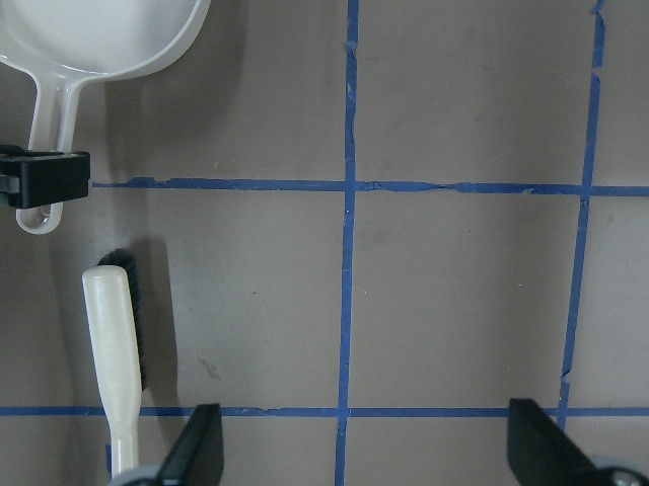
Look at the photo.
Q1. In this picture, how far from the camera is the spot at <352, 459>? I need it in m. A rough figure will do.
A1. 0.51 metres

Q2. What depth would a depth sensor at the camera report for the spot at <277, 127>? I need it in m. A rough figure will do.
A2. 0.45 metres

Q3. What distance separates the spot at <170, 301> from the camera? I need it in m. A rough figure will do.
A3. 0.48 metres

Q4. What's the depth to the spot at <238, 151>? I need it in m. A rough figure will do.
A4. 0.46 metres

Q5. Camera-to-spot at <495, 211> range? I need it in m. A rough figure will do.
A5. 0.47 metres

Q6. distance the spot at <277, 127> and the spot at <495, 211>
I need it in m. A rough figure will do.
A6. 0.23 metres

